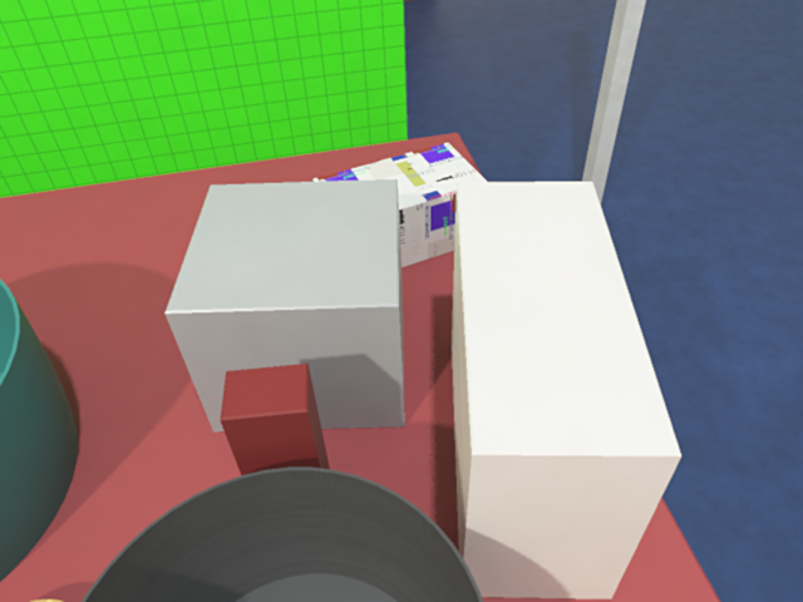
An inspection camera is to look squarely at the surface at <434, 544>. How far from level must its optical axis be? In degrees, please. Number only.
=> 2
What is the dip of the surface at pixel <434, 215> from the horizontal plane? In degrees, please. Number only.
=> 90
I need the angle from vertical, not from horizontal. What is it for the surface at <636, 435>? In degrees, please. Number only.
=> 90
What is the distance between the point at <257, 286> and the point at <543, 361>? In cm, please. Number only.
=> 13.8
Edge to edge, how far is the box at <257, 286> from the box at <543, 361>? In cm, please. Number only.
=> 2.7
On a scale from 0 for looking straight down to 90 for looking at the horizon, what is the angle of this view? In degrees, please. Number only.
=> 46
